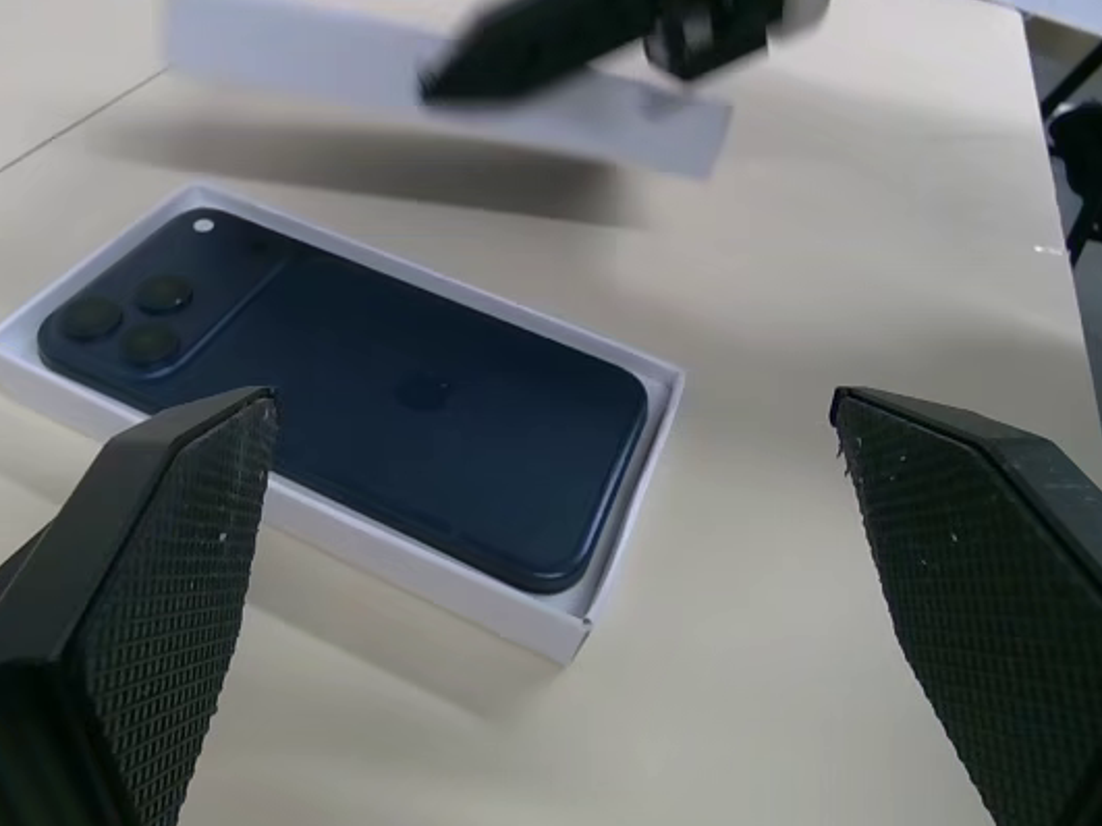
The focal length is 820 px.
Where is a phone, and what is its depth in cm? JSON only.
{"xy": [438, 420], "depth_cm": 21.9}
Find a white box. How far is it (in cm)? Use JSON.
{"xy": [551, 623], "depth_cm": 17.8}
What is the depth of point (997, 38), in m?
0.509
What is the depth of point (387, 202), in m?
0.296
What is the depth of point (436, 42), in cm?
25.1
